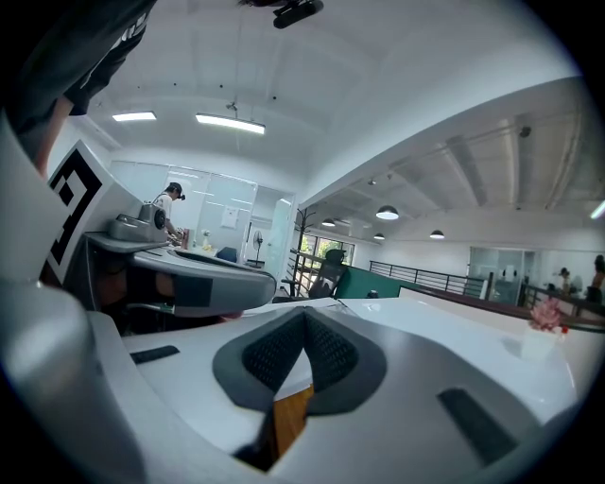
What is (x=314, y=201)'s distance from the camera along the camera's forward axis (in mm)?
3010

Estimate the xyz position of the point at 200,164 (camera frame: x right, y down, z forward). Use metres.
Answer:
(-2.350, -1.690, 2.653)

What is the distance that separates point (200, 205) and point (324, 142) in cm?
298.3

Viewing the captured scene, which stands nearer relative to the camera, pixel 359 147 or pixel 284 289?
pixel 359 147

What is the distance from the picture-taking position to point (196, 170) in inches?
104.09

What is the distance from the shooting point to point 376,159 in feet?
4.172

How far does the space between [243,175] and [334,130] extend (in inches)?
84.83

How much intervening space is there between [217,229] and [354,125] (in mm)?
3204

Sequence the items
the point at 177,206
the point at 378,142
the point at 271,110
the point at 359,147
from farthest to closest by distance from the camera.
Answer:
1. the point at 177,206
2. the point at 271,110
3. the point at 359,147
4. the point at 378,142

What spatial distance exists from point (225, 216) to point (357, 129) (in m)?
2.971

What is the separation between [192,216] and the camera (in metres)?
2.673

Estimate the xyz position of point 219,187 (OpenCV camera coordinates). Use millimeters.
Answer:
(-1889, -1152, 2868)

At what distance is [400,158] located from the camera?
1135 millimetres

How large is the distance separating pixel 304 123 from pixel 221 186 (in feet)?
7.426

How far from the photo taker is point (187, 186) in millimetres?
2624

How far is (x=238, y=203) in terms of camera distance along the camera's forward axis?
3.022 m

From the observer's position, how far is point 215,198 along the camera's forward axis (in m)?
2.838

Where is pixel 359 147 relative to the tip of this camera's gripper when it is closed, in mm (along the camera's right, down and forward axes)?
(696, -1160, 1402)

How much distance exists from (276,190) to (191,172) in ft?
6.819

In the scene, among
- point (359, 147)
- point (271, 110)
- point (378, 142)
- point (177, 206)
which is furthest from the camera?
point (177, 206)

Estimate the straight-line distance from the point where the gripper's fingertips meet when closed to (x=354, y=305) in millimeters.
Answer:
236

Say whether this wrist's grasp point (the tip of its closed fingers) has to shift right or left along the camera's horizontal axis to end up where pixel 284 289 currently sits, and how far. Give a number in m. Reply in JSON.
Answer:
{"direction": "left", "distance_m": 0.443}

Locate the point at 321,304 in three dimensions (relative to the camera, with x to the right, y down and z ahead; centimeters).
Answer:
(4.0, 14.1, 28.6)

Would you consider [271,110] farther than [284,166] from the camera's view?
No

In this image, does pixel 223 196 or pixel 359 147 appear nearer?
pixel 359 147

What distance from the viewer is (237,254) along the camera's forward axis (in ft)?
9.881

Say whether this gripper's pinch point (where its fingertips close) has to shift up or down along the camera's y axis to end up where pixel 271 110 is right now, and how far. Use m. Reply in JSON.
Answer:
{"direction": "up", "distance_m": 2.545}
